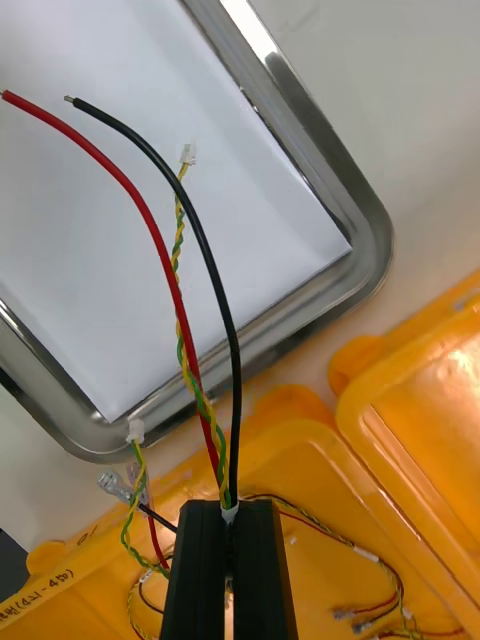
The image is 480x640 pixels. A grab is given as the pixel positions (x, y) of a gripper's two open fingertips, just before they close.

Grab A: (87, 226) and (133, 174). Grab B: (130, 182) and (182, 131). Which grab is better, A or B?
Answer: B

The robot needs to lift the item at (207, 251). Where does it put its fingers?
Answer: [[140, 188], [217, 184]]

